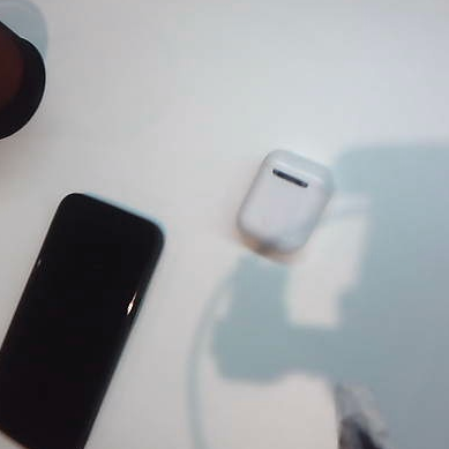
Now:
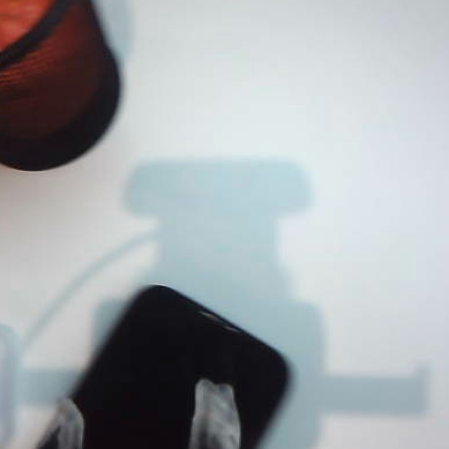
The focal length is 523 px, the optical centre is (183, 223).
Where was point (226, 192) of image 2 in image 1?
[115, 126]
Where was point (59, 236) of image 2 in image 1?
[21, 177]
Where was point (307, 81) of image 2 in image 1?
[159, 37]
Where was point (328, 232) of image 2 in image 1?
[180, 138]
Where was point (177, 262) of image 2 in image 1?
[90, 179]
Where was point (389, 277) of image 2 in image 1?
[222, 160]
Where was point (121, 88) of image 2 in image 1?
[47, 73]
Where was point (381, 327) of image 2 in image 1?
[219, 194]
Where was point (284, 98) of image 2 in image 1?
[145, 53]
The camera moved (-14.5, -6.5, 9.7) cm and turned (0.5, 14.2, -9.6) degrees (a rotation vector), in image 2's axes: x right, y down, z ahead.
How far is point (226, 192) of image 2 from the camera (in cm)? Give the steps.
Match in image 1: (115, 126)
Lens distortion: small
With the camera's turn undone = (115, 126) rotated by (-0.5, -14.2, 9.6) degrees = (-5, 103)
Parallax in x = -5 - 226 = -231 px
Pixels from centre = -5 - 183 = -188 px
Depth = (focal length * move right - pixels from centre * move ahead) / parallax = (523 * (-14.5) - (-188) * 9.7) / (-231) = (-7583.5 - (-1823.6)) / (-231) = -5759.9 / (-231) = 24.9 cm
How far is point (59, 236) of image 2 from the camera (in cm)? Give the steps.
Match in image 1: (21, 177)
Lens distortion: small
With the camera's turn undone = (21, 177) rotated by (-0.5, -14.2, 9.6) degrees = (-124, 135)
Parallax in x = -124 - 59 = -183 px
Pixels from centre = -124 - 183 = -307 px
Depth = (focal length * move right - pixels from centre * move ahead) / parallax = (523 * (-14.5) - (-307) * 9.7) / (-183) = (-7583.5 - (-2977.9)) / (-183) = -4605.6 / (-183) = 25.2 cm
